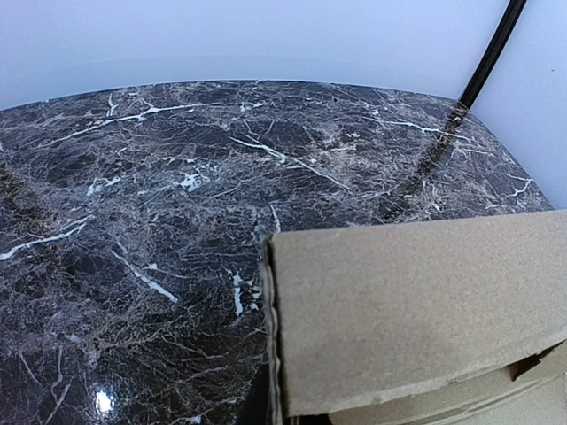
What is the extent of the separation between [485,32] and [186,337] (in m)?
0.895

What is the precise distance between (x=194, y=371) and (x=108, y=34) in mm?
498

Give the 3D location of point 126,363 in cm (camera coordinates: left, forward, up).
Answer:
(11.9, 20.2, -11.9)

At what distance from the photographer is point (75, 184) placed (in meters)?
0.301

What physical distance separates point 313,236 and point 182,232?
0.232 meters

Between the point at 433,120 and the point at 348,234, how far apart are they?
59.3 cm

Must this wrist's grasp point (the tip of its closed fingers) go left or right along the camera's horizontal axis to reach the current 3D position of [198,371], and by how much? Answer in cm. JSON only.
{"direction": "left", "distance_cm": 6.3}

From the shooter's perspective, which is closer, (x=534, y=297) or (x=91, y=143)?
(x=534, y=297)

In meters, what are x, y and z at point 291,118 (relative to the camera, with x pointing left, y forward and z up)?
(-0.023, 0.448, 0.145)

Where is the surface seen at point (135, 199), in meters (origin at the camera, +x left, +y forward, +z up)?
(0.150, 0.304, 0.015)

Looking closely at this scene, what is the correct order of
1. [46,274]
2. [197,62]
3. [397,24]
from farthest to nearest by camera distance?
[397,24] > [197,62] > [46,274]

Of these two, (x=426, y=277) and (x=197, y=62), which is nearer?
(x=426, y=277)

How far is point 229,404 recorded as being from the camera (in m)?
0.199

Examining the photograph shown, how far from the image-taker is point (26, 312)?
7.94 inches

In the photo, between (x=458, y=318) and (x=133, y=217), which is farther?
(x=133, y=217)

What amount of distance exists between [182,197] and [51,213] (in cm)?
15.4

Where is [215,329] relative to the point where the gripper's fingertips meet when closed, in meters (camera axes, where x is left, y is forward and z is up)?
(0.052, 0.144, -0.042)

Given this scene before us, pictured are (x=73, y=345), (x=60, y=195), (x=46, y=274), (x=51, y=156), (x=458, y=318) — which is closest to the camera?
(x=458, y=318)

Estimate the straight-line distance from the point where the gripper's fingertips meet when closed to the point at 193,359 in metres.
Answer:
0.155

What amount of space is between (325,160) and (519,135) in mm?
611

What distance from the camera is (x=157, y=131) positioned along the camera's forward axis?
1.242 feet

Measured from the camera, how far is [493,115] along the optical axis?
658 millimetres

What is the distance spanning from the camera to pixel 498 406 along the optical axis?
11.7cm

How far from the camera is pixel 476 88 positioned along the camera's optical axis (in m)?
0.673

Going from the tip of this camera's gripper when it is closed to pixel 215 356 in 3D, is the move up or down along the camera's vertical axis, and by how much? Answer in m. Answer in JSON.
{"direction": "down", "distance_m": 0.060}

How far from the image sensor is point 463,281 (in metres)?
0.070

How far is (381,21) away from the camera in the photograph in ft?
1.640
